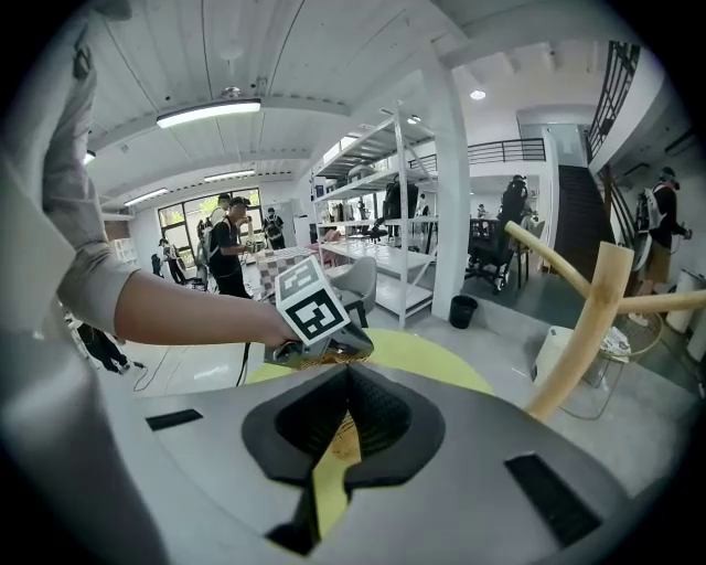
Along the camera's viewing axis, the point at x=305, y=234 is 5.4 m out.
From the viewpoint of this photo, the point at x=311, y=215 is 5.5 m away.
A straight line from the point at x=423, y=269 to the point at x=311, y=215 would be 4.9 m long.
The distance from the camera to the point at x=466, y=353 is 1.2 m.
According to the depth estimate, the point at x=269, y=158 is 3.1 m from the camera.
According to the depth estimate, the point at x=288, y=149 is 3.2 m from the camera.
